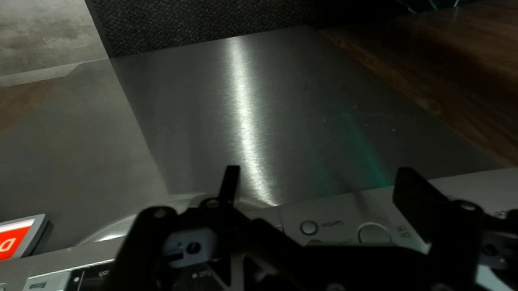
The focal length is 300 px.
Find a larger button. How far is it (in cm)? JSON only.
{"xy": [373, 233], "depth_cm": 20.4}
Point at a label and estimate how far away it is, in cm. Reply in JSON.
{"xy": [404, 231], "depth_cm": 20.4}
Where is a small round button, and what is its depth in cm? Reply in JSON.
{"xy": [308, 228], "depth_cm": 21.1}
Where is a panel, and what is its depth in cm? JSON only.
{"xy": [339, 210], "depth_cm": 22.1}
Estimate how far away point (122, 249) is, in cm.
9.0
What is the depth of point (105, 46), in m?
0.809
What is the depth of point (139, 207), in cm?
27.5
